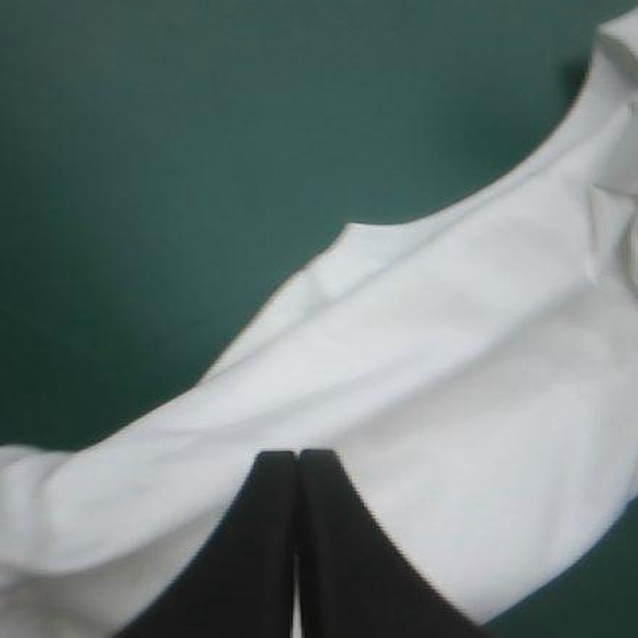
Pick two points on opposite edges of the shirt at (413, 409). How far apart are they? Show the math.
Real size ~ 14.8 cm
Opposite edges: (311, 261), (535, 588)
Apparent size = sqrt((535 - 311)**2 + (588 - 261)**2) = 396 px
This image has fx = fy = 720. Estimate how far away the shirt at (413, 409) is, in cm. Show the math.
Depth = focal length * real size / apparent size = 720 * 14.8 / 396 = 26.9 cm
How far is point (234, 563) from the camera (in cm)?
8.1
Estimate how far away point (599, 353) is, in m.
0.283
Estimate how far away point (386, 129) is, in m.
0.285
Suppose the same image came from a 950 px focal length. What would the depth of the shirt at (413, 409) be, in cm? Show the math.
Depth = focal length * real size / apparent size = 950 * 14.8 / 396 = 35.5 cm
